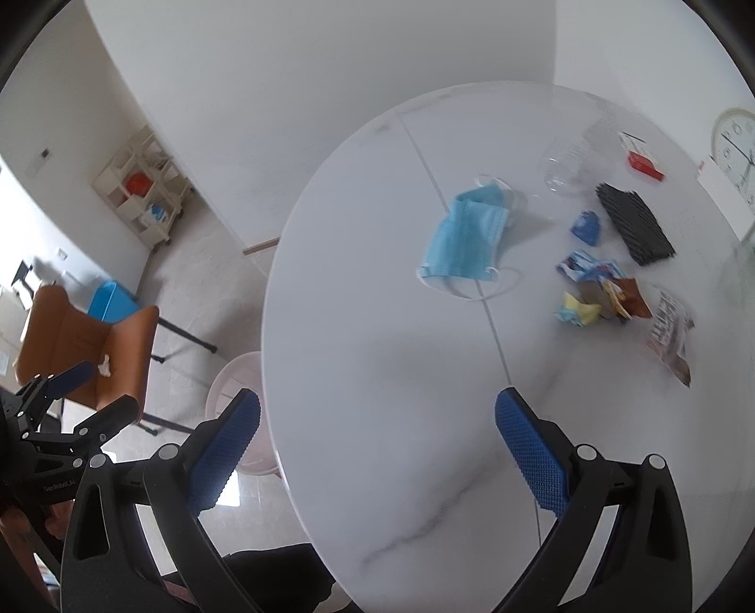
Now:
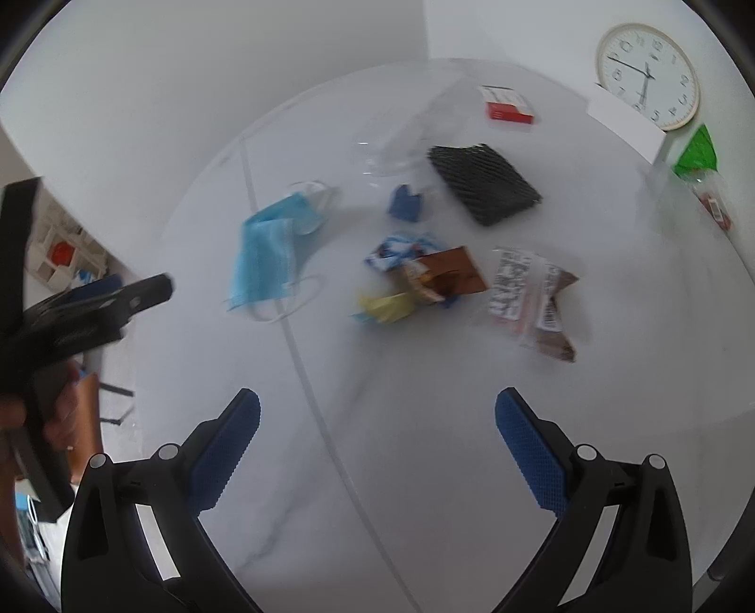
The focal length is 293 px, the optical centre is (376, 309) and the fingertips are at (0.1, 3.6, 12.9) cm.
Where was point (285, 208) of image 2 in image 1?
[487, 196]
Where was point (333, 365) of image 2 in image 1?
[533, 353]
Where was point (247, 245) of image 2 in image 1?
[459, 220]
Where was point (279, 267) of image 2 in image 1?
[483, 250]
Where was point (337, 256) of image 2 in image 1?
[531, 256]
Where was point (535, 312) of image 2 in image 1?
[677, 343]
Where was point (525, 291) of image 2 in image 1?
[673, 325]
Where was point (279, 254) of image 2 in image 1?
[485, 238]
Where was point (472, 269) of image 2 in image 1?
[641, 299]
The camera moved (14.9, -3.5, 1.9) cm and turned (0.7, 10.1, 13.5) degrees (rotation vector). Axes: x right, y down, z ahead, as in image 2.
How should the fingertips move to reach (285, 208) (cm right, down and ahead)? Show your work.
In image 1: (487, 196)
Lens distortion: too large to triangulate
Depth ≈ 31.4 cm
Right of the camera ≈ -10.6 cm
Down from the camera ≈ -11.8 cm
Offset = (right, down, depth) − fingertips = (-10.6, -11.8, 31.4) − (0.1, 3.6, 12.9) = (-10.7, -15.4, 18.5) cm
Would the fingertips close on that exact spot? no
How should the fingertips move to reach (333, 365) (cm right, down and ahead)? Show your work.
In image 1: (533, 353)
Lens distortion: too large to triangulate
Depth ≈ 25.5 cm
Right of the camera ≈ -3.9 cm
Down from the camera ≈ 4.9 cm
Offset = (right, down, depth) − fingertips = (-3.9, 4.9, 25.5) − (0.1, 3.6, 12.9) = (-4.0, 1.3, 12.6) cm
Would the fingertips close on that exact spot? no
